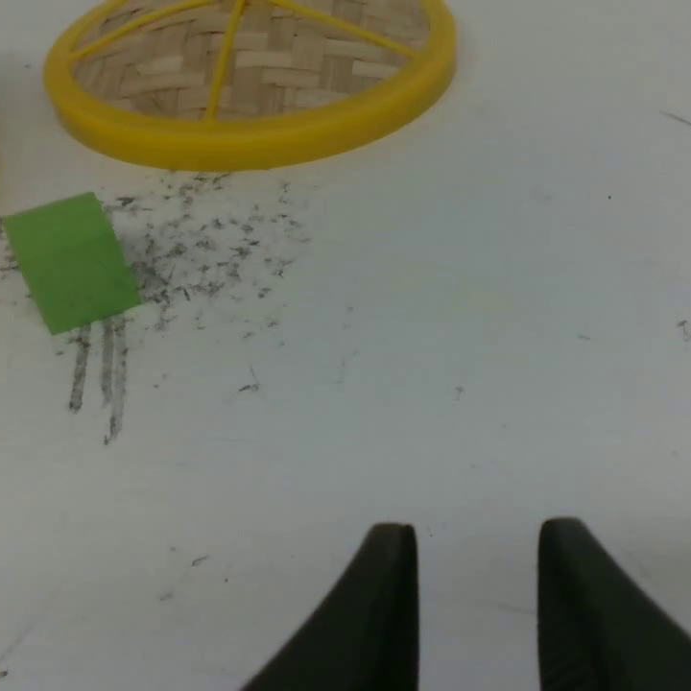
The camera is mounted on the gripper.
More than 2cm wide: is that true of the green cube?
yes
